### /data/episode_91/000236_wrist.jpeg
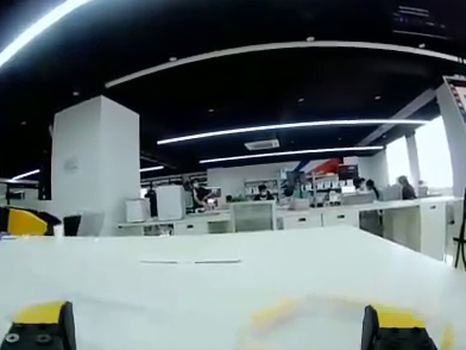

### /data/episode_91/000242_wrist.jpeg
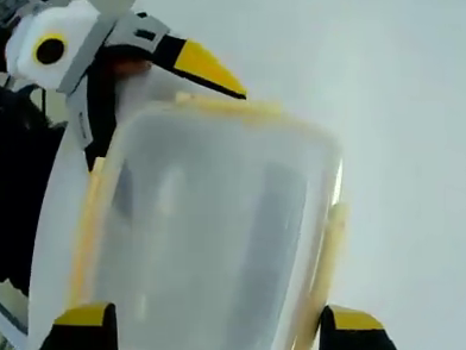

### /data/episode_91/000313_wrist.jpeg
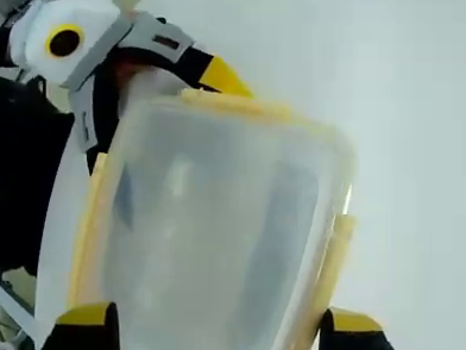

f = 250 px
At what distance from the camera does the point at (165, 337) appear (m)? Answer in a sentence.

Looking through the camera, the point at (165, 337) is about 0.18 m away.

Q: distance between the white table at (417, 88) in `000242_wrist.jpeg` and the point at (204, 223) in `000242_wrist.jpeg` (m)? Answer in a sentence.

In the real scene, the white table at (417, 88) in `000242_wrist.jpeg` and the point at (204, 223) in `000242_wrist.jpeg` are separated by 0.27 m, point to point.

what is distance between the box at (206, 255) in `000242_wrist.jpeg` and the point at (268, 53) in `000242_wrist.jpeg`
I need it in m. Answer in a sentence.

A string stretched from the box at (206, 255) in `000242_wrist.jpeg` to the point at (268, 53) in `000242_wrist.jpeg` would measure 0.21 m.

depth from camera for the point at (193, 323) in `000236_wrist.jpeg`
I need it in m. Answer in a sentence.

Measured from the camera, the point at (193, 323) in `000236_wrist.jpeg` is 0.28 m away.

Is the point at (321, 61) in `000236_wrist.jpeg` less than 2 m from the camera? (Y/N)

N

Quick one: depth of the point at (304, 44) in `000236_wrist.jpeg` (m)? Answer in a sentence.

In camera coordinates, the point at (304, 44) in `000236_wrist.jpeg` has a depth of 2.56 m.

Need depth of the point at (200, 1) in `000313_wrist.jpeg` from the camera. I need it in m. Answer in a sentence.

The distance from the camera to the point at (200, 1) in `000313_wrist.jpeg` is 0.26 m.

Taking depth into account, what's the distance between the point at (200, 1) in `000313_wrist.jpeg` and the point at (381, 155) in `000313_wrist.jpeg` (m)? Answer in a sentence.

The actual distance between the point at (200, 1) in `000313_wrist.jpeg` and the point at (381, 155) in `000313_wrist.jpeg` is close to 0.26 m.

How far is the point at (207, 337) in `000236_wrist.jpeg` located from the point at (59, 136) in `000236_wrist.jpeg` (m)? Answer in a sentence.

The Euclidean distance from the point at (207, 337) in `000236_wrist.jpeg` to the point at (59, 136) in `000236_wrist.jpeg` measures 4.14 m.

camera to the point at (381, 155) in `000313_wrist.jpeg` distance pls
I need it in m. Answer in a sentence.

Measured from the camera, the point at (381, 155) in `000313_wrist.jpeg` is 0.18 m away.

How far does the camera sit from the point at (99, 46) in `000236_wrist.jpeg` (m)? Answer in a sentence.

Along the camera's viewing axis, the point at (99, 46) in `000236_wrist.jpeg` is 2.30 m out.

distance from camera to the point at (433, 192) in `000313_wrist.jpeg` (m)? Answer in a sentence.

The distance from the camera to the point at (433, 192) in `000313_wrist.jpeg` is 0.17 m.

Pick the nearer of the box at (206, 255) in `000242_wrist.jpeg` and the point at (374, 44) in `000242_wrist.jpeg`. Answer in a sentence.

Of the box at (206, 255) in `000242_wrist.jpeg` and the point at (374, 44) in `000242_wrist.jpeg`, the camera is closer to the box at (206, 255) in `000242_wrist.jpeg`.

